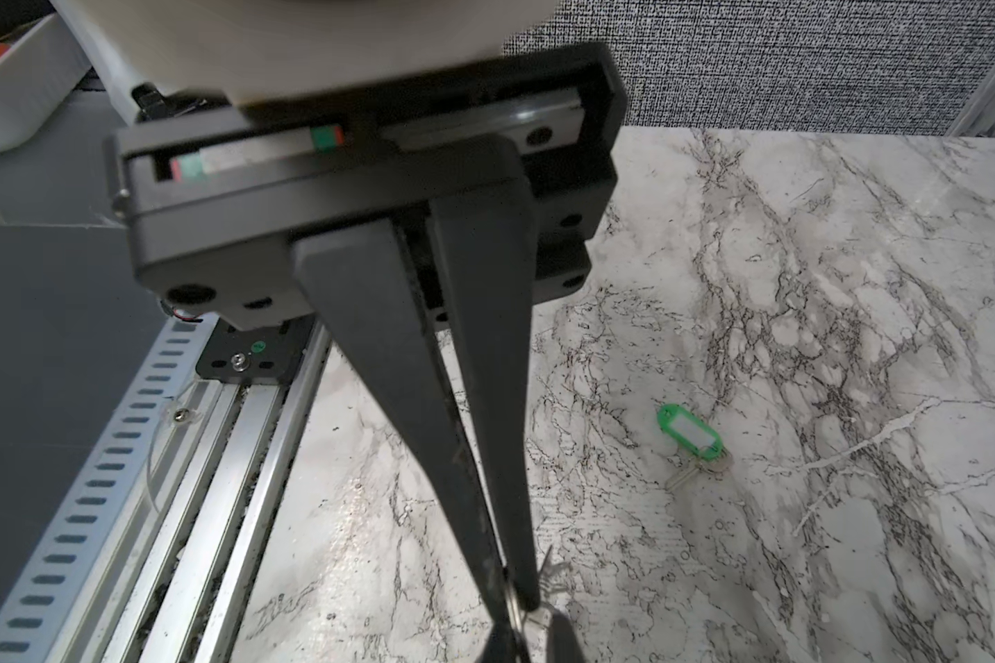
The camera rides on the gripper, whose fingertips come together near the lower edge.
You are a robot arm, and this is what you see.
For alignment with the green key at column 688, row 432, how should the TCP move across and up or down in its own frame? 11.2 cm right; 9.3 cm down
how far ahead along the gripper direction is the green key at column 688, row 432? 21.4 cm
